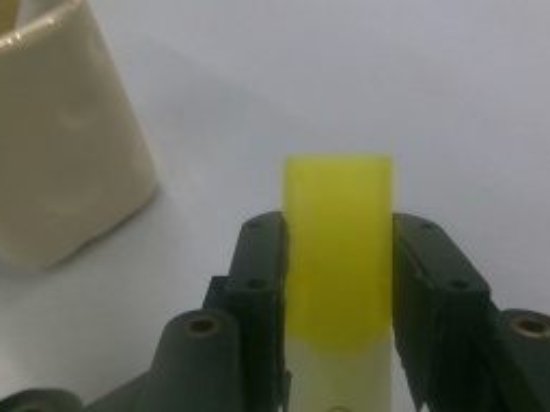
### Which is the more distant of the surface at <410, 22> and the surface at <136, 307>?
surface at <410, 22>

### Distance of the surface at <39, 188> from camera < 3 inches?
No.

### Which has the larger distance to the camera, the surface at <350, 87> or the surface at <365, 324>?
surface at <350, 87>

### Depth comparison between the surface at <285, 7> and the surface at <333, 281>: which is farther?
surface at <285, 7>

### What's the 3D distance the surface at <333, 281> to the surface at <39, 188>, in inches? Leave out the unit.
5.7

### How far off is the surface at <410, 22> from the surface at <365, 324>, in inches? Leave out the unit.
11.2

